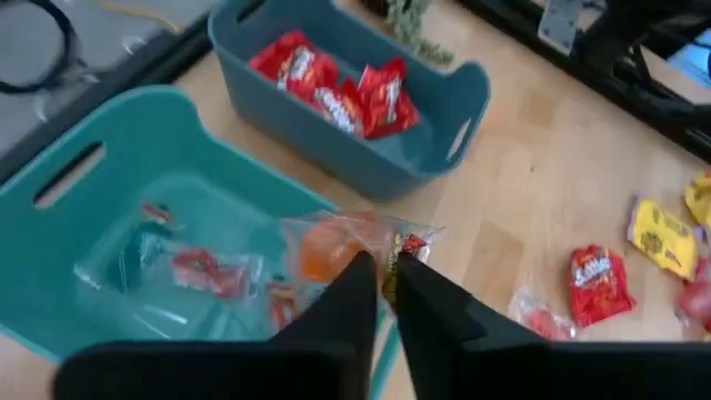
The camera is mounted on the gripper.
Operator: Holding the gripper still, which way must the red packet at [603, 299] be shifted, right or left as the camera sees it, to end up at the gripper?
[A] left
[B] right
Robot: [A]
Operator: Coming at the red packet at [603, 299] from the side nearest the gripper: is that from the left or right in the image?
[A] right
[B] left
Robot: [B]
